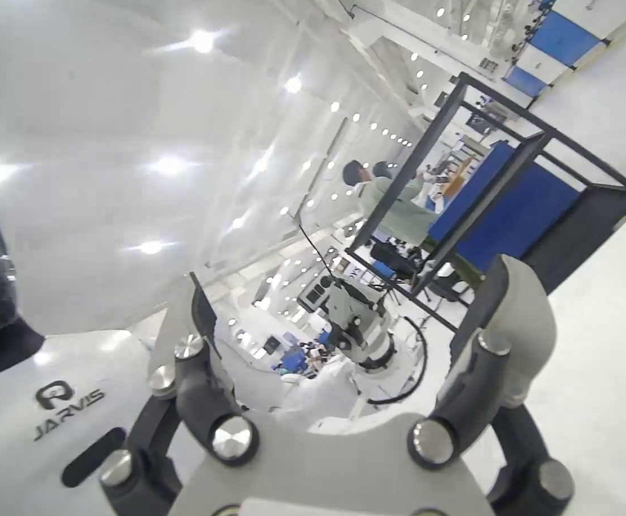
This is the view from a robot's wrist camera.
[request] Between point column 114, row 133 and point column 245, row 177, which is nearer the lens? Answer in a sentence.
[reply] In the depth comparison of point column 245, row 177 and point column 114, row 133, the closer one is point column 114, row 133.
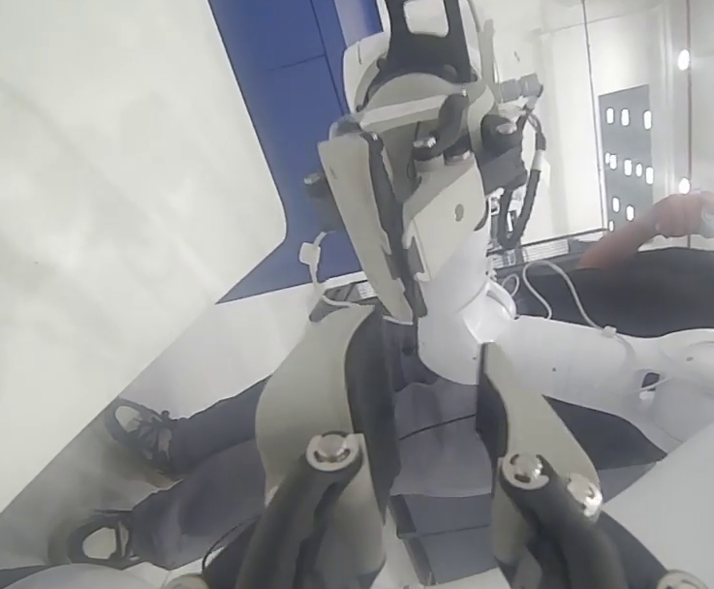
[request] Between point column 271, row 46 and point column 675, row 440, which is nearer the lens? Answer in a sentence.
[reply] In the depth comparison of point column 675, row 440 and point column 271, row 46, the closer one is point column 675, row 440.
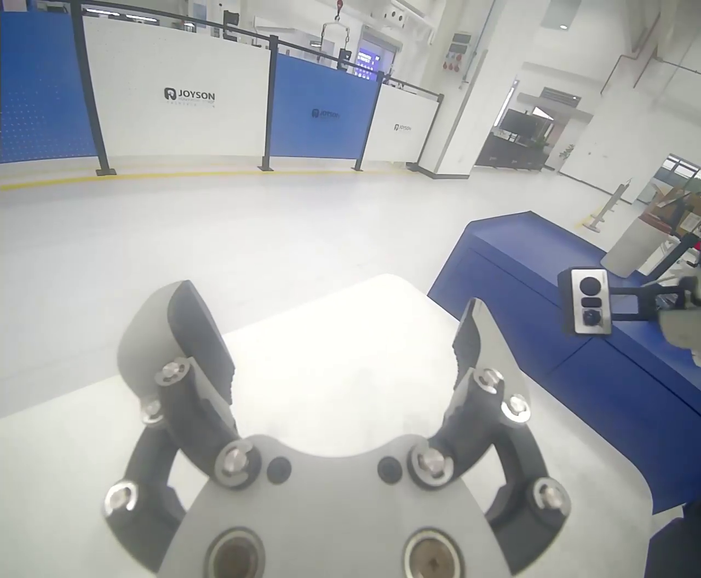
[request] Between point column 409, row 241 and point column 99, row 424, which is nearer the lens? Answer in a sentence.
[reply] In the depth comparison of point column 99, row 424 and point column 409, row 241, the closer one is point column 99, row 424.
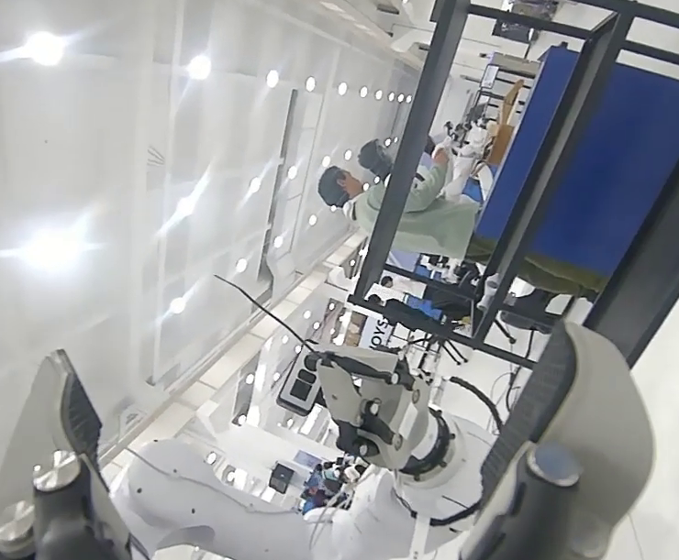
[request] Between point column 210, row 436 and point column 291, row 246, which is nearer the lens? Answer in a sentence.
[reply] In the depth comparison of point column 291, row 246 and point column 210, row 436, the closer one is point column 210, row 436.
